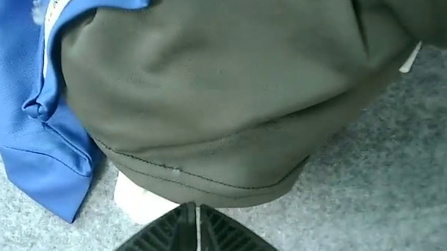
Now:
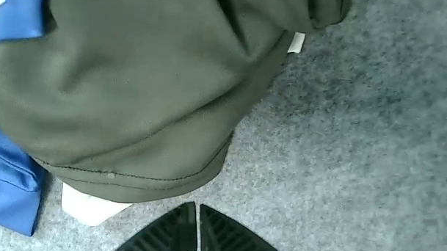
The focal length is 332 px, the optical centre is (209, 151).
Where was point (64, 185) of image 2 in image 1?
[121, 175]
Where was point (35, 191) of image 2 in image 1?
[87, 176]
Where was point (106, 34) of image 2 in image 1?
[212, 16]
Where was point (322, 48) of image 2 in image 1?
[433, 71]
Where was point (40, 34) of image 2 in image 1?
[144, 5]
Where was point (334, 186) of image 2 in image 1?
[421, 228]
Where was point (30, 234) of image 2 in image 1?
[71, 221]
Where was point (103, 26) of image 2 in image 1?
[211, 6]
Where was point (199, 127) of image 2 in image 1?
[285, 134]
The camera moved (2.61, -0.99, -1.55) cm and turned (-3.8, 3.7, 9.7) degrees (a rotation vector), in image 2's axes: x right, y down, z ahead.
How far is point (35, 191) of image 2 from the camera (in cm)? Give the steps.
Match in image 1: (87, 176)
Lens distortion: small
Corrected for the turn = (87, 176) rotated by (3.8, -3.7, -9.7) degrees = (67, 177)
Disparity in x = 67 − 35 = 32 px
Pixels from centre = 67 − 209 = -142 px
Depth = (focal length × move right − pixels from centre × move ahead) ÷ disparity = (332 × 2.61 − (-142) × (-1.55)) ÷ 32 = (866.52 − 220.1) ÷ 32 = 646.42 ÷ 32 = 20.2 cm
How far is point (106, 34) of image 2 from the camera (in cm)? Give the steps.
Match in image 1: (212, 16)
Lens distortion: small
Corrected for the turn = (212, 16) rotated by (3.8, -3.7, -9.7) degrees = (165, -8)
Disparity in x = 165 − 106 = 59 px
Pixels from centre = 165 − 209 = -44 px
Depth = (focal length × move right − pixels from centre × move ahead) ÷ disparity = (332 × 2.61 − (-44) × (-1.55)) ÷ 59 = (866.52 − 68.2) ÷ 59 = 798.32 ÷ 59 = 13.5 cm
